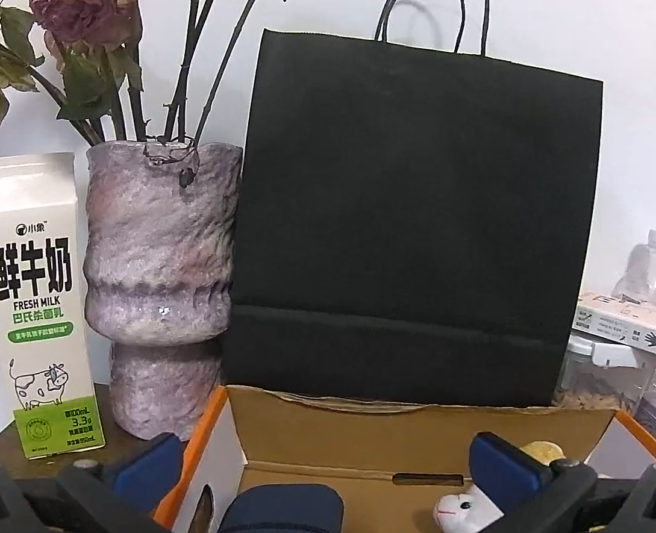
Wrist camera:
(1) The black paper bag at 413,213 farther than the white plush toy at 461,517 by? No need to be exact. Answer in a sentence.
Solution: That's about 7 cm.
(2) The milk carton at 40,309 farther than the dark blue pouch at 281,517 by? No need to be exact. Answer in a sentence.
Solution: That's about 6 cm.
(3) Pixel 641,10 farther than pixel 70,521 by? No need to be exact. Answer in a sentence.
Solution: That's about 28 cm.
